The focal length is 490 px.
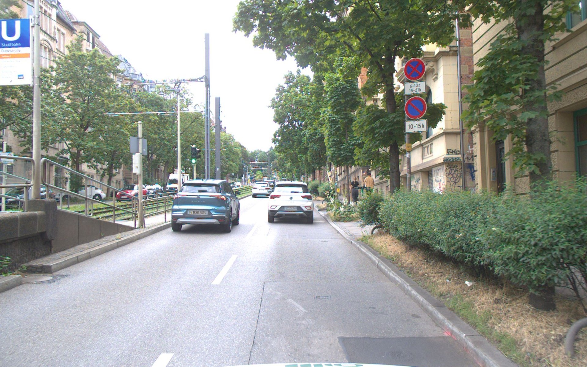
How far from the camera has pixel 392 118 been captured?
421 inches

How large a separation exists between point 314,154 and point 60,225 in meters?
29.0

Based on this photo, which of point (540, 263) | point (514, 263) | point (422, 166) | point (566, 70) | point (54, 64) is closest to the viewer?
point (540, 263)

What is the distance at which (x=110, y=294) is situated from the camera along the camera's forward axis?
6718mm

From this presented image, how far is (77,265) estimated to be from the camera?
350 inches

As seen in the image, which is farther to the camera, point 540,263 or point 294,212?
point 294,212

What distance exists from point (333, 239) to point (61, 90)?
38.2 m

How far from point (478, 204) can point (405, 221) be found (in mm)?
2072

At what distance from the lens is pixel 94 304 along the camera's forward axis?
6.23 meters

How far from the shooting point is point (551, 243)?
3875 mm

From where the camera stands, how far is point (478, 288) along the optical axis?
5.93 m

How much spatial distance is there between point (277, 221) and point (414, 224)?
12.9 metres

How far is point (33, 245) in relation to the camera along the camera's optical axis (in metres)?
8.36

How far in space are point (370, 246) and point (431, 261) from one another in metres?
3.04

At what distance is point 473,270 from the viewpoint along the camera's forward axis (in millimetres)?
5993

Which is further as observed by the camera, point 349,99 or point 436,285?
point 349,99

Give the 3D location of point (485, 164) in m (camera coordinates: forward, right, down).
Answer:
(13.49, 5.11, -0.43)

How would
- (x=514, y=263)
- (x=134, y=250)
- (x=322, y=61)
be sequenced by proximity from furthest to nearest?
(x=322, y=61) > (x=134, y=250) > (x=514, y=263)

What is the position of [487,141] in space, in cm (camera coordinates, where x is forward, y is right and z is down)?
(1336, 513, -102)

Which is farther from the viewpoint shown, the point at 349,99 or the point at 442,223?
the point at 349,99

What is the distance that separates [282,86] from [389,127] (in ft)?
112

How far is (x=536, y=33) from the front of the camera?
16.2 feet

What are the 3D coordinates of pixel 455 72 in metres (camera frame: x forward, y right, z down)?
(17.11, 5.46, -3.56)
